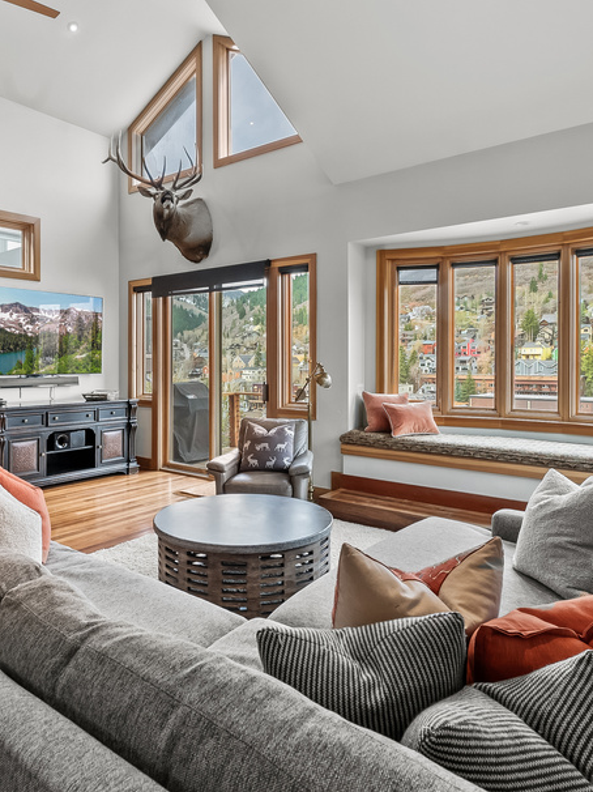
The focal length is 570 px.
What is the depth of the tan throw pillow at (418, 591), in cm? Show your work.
Edge pixels: (337, 578), (502, 588)
True size ≈ 34.9 cm
Apparent size = sqrt((502 - 337)^2 + (588 - 578)^2) = 165 px
Depth = focal length * true size / apparent size = 570 * 34.9 / 165 = 120.6 cm
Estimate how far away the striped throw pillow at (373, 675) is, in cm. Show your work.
Edge pixels: (263, 670), (466, 655)
True size ≈ 33.1 cm
Apparent size = sqrt((466 - 263)^2 + (670 - 655)^2) = 204 px
Depth = focal length * true size / apparent size = 570 * 33.1 / 204 = 92.5 cm
